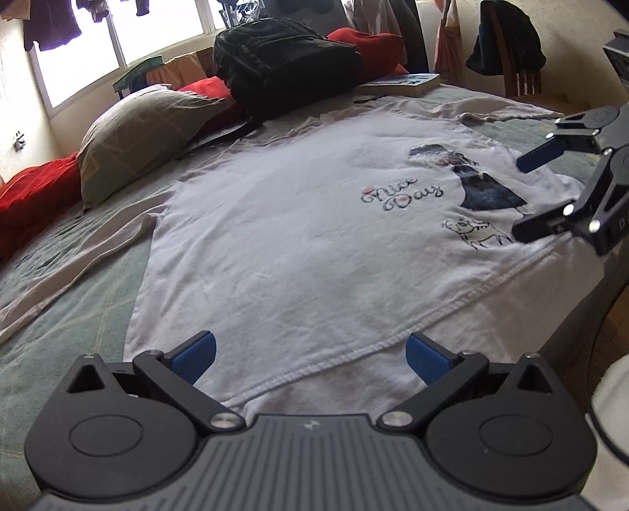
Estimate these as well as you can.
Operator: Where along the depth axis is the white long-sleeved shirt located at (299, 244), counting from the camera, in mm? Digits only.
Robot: 235
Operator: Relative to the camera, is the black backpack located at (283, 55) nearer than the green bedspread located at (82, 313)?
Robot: no
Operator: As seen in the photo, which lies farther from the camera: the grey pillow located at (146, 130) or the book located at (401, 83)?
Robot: book
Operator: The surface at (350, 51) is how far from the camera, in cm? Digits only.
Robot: 60.5
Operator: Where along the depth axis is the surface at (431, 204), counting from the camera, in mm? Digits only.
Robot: 241
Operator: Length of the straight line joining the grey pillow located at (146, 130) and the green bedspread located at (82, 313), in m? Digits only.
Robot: 0.539
